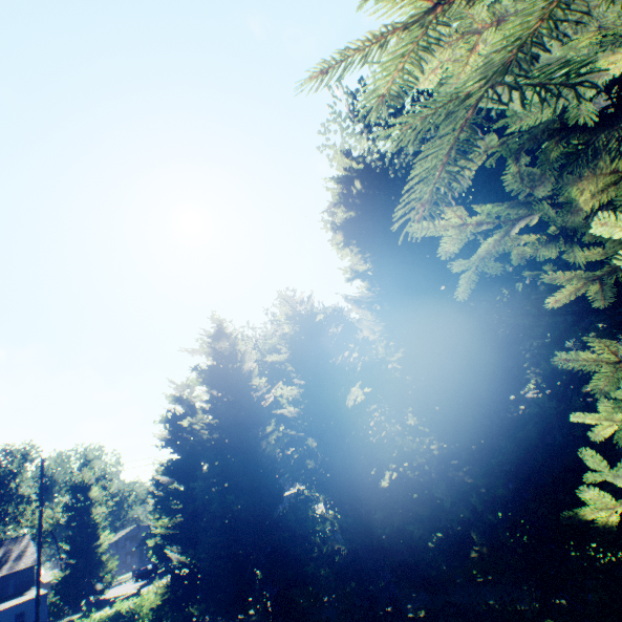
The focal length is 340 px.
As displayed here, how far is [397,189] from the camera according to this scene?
12.5 meters

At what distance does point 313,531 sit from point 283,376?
19.5 m

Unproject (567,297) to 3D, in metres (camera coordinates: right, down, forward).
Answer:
(3.02, -0.16, 3.88)

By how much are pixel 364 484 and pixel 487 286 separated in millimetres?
11901

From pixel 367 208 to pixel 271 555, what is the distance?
1399 centimetres

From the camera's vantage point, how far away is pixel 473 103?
1198 mm

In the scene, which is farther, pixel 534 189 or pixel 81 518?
pixel 81 518

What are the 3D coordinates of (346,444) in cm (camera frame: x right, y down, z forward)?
(123, 461, 1156)

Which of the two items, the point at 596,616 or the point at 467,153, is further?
the point at 467,153

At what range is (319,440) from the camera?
42.4 feet

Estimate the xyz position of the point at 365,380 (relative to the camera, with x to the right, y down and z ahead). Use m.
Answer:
(1.75, 2.23, 10.73)

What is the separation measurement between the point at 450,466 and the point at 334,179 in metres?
11.4

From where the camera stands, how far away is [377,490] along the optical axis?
11.7 metres

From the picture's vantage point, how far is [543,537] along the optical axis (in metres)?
8.23

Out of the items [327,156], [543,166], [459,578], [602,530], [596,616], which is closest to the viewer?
[543,166]

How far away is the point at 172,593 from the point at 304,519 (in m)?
7.54

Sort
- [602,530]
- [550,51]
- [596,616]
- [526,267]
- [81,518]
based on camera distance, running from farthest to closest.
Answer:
[81,518]
[526,267]
[596,616]
[602,530]
[550,51]

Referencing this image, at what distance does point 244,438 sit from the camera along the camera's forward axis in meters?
15.0

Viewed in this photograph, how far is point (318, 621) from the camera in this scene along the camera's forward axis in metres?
13.0

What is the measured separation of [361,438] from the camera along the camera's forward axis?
12174 millimetres

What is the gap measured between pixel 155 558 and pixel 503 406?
67987mm

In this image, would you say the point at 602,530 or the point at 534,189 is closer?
the point at 534,189

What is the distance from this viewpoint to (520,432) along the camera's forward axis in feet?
24.7
